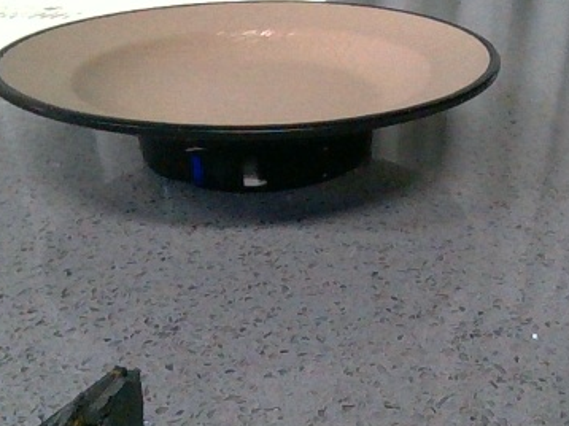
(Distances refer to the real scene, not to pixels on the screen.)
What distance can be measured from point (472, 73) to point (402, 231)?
7.7 cm

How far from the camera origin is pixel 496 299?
0.657 ft

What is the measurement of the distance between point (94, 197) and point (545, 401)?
200 millimetres

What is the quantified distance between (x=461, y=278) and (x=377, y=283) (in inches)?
1.15

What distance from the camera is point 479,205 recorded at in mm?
260

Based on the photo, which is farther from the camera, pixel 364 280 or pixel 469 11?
pixel 469 11

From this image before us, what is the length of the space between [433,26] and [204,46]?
0.129m

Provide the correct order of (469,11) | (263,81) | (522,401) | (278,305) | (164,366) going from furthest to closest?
(469,11) → (263,81) → (278,305) → (164,366) → (522,401)

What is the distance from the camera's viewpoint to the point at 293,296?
208 millimetres

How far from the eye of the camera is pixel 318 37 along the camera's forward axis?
0.371 meters

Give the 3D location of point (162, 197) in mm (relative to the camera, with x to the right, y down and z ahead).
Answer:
(-52, -6, 277)

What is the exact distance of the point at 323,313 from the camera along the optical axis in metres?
0.199

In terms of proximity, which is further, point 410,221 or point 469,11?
point 469,11

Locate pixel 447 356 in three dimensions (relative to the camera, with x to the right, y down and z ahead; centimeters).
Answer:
(4.7, 4.1, 17.7)

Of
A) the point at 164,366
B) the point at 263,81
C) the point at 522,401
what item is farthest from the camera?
the point at 263,81

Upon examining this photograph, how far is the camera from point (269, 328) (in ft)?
0.635

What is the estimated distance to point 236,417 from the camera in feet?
0.530

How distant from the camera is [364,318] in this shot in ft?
0.640

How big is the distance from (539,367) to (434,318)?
35 mm

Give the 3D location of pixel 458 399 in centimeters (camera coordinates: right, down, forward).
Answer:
(4.6, 5.0, 16.2)

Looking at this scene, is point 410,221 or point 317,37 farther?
point 317,37

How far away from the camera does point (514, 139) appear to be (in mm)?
324

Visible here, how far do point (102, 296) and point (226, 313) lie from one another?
0.142 ft
